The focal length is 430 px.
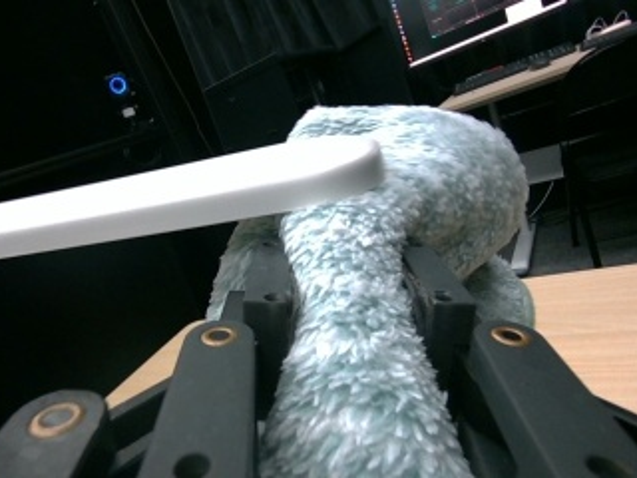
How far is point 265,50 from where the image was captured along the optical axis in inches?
99.85

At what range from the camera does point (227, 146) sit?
1891 mm

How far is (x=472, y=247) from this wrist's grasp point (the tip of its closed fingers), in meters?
0.043

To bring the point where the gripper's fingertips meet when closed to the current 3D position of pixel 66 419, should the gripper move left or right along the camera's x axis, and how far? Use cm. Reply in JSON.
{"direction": "left", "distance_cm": 3.8}

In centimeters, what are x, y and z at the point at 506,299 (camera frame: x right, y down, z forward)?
(6.1, 2.0, 14.4)

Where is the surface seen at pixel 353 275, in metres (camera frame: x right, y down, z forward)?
(0.006, 0.007, 0.082)

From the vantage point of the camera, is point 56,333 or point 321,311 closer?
point 321,311

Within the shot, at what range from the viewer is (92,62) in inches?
60.49

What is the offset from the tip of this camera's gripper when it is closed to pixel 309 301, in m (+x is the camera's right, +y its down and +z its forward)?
(-0.006, 0.003, -0.032)

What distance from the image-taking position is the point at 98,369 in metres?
1.380

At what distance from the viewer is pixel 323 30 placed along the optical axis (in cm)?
233.6

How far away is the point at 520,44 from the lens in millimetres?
1785

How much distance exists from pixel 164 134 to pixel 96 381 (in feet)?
3.147

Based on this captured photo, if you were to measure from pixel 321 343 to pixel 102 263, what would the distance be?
1585 millimetres

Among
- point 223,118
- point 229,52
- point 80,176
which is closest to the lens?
point 80,176

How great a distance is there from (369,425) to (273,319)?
2.4 cm

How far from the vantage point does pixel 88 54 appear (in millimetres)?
1524

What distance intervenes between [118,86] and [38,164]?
474 mm

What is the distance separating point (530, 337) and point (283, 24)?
8.645 feet

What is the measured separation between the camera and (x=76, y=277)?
4.512 ft

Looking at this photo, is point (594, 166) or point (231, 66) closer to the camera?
point (594, 166)

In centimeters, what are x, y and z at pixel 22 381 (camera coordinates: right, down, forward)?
(-83.9, 40.4, 117.7)

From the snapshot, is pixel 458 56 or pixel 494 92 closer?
pixel 494 92

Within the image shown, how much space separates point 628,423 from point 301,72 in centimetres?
228.5

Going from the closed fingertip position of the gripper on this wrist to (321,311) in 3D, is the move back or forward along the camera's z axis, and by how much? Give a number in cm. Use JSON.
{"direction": "back", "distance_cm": 3.4}

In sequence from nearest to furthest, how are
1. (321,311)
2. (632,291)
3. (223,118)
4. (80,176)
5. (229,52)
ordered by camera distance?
(321,311) < (632,291) < (80,176) < (223,118) < (229,52)

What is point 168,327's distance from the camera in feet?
5.448
